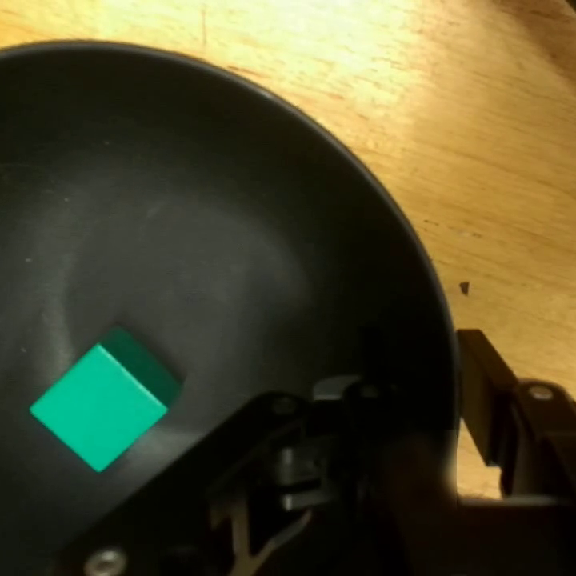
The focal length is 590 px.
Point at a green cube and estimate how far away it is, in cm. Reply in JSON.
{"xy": [106, 402], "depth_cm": 18.4}
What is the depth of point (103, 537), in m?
0.085
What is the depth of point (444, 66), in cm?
18.6
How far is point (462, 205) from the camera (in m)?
0.195
